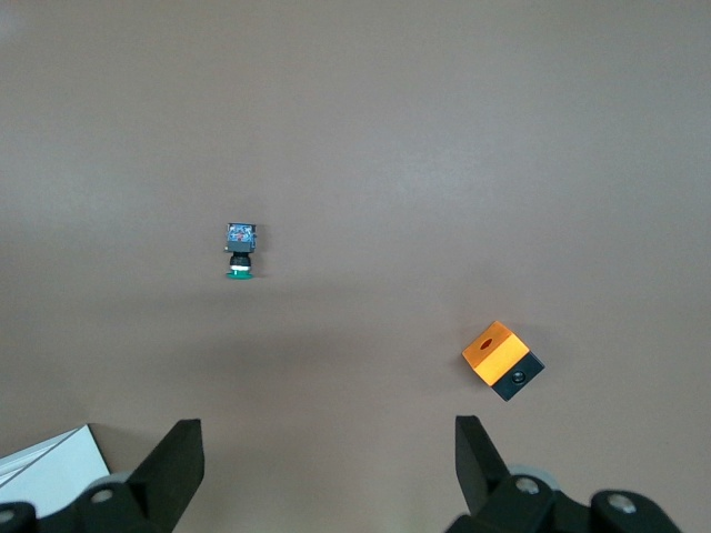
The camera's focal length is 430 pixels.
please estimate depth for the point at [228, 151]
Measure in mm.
612 millimetres
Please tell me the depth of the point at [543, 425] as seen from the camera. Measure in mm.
654 millimetres
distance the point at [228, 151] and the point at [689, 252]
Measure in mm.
680 millimetres
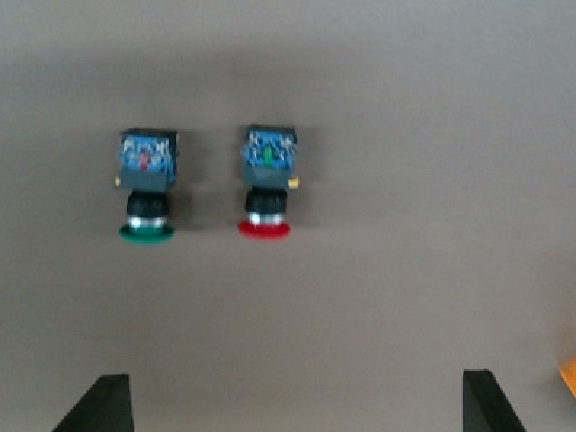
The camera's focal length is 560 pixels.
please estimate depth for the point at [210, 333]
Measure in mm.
463 millimetres
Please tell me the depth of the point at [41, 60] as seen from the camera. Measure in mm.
398 millimetres
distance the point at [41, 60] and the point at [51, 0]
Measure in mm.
42 millimetres
